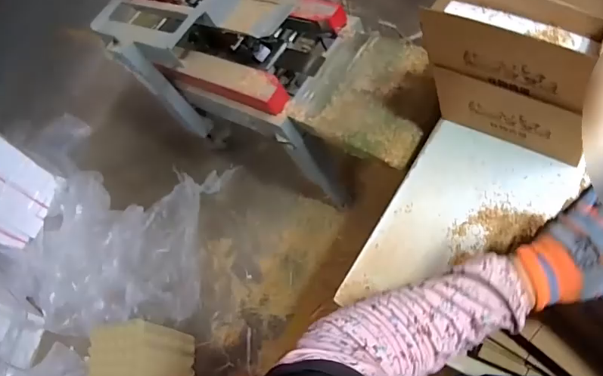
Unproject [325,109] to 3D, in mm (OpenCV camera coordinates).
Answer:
(57, -194, 1130)

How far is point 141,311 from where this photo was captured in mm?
1753

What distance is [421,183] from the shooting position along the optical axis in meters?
0.87

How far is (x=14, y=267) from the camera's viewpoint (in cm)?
197.5

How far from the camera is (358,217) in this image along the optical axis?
1.61m

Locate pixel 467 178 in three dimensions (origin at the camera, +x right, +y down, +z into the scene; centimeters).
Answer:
(31.3, -2.1, 84.2)

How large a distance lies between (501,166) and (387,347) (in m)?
0.56

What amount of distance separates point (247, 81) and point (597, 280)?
99.0 centimetres

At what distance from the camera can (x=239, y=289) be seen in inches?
66.60

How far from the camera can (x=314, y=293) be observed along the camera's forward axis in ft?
5.17

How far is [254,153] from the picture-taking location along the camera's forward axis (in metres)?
1.99

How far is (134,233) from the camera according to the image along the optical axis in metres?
1.92

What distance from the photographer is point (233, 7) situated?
3.778 ft

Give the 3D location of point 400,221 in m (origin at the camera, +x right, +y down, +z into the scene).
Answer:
(0.184, 0.063, 0.855)
